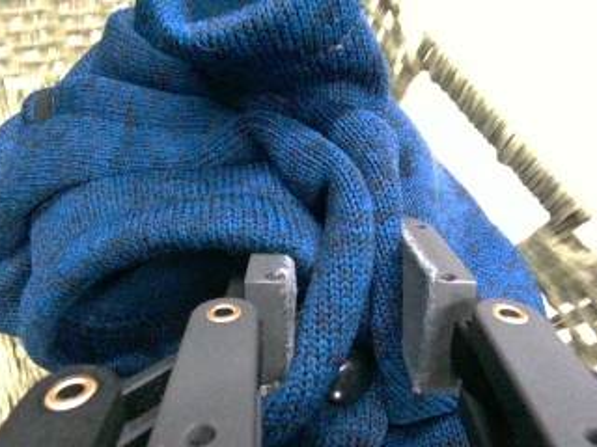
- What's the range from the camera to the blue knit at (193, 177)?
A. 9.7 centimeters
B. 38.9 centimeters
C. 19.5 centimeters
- A
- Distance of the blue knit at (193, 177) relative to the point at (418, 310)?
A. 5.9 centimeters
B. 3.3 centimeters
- A
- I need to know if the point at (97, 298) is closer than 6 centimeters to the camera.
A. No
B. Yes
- A
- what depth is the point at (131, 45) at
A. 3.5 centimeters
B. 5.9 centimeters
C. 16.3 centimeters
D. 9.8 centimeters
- D
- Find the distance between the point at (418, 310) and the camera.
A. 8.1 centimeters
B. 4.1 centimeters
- A
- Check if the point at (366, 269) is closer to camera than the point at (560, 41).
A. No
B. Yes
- B
